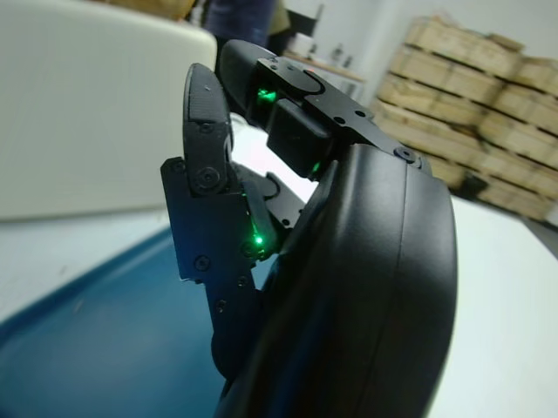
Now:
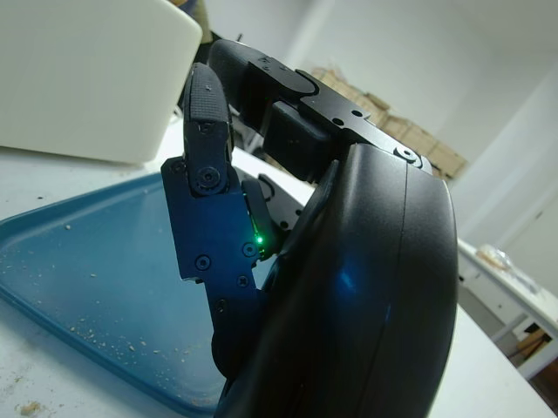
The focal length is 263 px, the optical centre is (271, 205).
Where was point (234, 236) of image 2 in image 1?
moved
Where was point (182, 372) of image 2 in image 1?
out of view
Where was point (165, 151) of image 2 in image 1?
hidden
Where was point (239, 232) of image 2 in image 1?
moved
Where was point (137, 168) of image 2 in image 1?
hidden
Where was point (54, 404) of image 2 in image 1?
out of view
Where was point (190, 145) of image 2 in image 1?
on the gripper
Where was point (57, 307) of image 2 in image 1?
out of view
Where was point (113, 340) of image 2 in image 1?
out of view
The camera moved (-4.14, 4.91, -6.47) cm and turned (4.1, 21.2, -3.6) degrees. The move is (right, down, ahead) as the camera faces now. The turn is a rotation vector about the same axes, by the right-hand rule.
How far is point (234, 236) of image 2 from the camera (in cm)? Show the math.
Match in image 1: it moved, so can't triangulate
Depth by eye ≈ 7.5 cm
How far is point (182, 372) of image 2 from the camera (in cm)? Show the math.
Match in image 1: out of view, so can't triangulate
Depth by eye ≈ 13.3 cm
